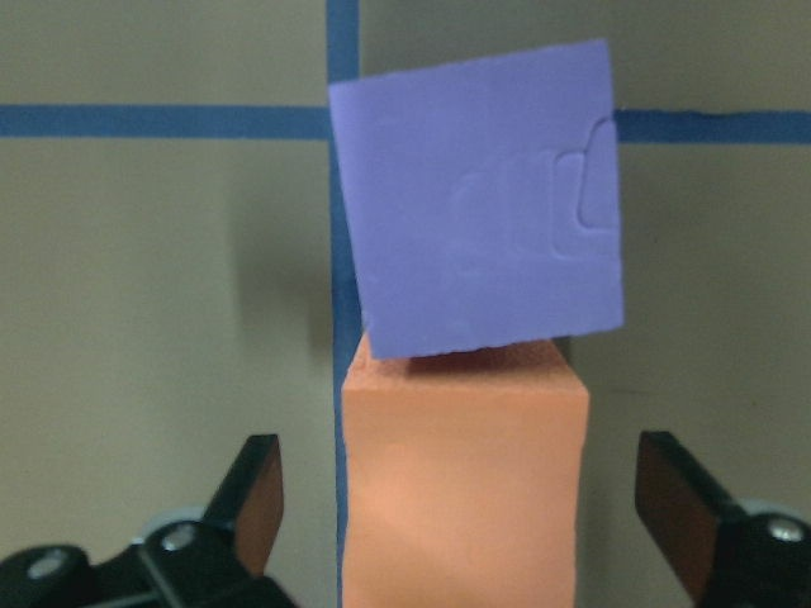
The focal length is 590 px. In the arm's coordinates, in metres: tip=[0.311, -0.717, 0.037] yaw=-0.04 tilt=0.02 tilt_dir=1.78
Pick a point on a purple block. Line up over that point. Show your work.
Purple block: at (477, 164)
Going straight down, the gripper lands at: (458, 445)
Error right in the picture ≈ 0.002 m
Error up in the picture ≈ 0.073 m
Picture right, in the arm's axes = (cos(yaw), sin(yaw)) = (cos(-0.04), sin(-0.04)) = (0.999, -0.040)
Picture up, in the arm's axes = (-sin(yaw), cos(yaw)) = (0.040, 0.999)
Move = error right * picture right + error up * picture up = 0.002 * (0.999, -0.040) + 0.073 * (0.040, 0.999) = (0.005, 0.073) m
Goal = tip + move = (0.311, -0.717) + (0.005, 0.073) = (0.316, -0.644) m
Distance to move = sqrt(0.005^2 + 0.073^2) = 0.073 m
Already lined up (within 0.02 m)? 0.073 >= 0.02, so no
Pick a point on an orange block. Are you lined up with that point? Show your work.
Orange block: at (465, 440)
Going straight down, the gripper lands at: (458, 445)
Error right in the picture ≈ 0.001 m
Error up in the picture ≈ 0.011 m
Picture right, in the arm's axes = (cos(yaw), sin(yaw)) = (cos(-0.04), sin(-0.04)) = (0.999, -0.040)
Picture up, in the arm's axes = (-sin(yaw), cos(yaw)) = (0.040, 0.999)
Move = error right * picture right + error up * picture up = 0.001 * (0.999, -0.040) + 0.011 * (0.040, 0.999) = (0.001, 0.011) m
Goal = tip + move = (0.311, -0.717) + (0.001, 0.011) = (0.312, -0.706) m
Distance to move = sqrt(0.001^2 + 0.011^2) = 0.011 m
Lined up (within 0.02 m)? 0.011 < 0.02, so yes
